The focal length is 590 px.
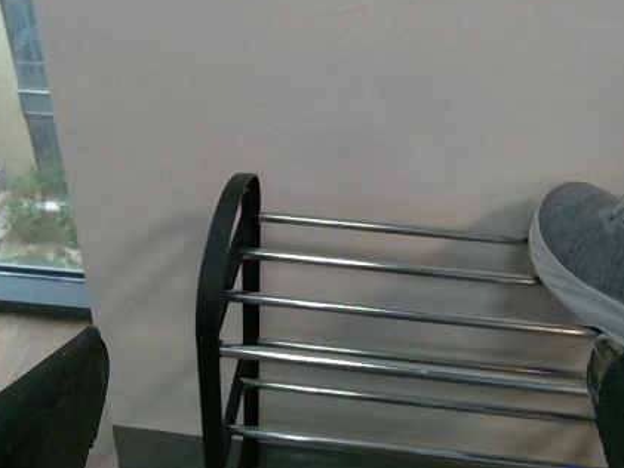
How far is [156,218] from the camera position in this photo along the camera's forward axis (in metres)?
0.615

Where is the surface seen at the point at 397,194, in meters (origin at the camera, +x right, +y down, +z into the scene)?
(0.084, -0.039, 0.583)

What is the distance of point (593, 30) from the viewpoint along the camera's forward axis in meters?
0.498

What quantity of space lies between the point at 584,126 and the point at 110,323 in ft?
1.825

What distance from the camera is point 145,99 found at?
1.801 ft

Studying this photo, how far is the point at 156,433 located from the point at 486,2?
0.663 metres

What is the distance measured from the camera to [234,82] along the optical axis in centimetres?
53.5

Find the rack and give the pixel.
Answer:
(226, 351)

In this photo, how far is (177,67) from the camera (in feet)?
1.740

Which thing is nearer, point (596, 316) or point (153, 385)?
point (596, 316)

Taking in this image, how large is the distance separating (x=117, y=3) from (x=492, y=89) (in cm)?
33.7

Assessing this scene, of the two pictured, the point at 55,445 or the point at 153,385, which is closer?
the point at 55,445

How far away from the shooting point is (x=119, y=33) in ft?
1.693

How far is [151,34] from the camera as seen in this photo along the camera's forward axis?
51.5 cm

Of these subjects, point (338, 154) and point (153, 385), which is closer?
point (338, 154)

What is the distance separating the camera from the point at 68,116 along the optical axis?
22.20 inches

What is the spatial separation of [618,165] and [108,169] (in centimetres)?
49.1

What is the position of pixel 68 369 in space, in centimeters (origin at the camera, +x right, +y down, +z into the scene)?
(-3.6, 2.0, 8.6)
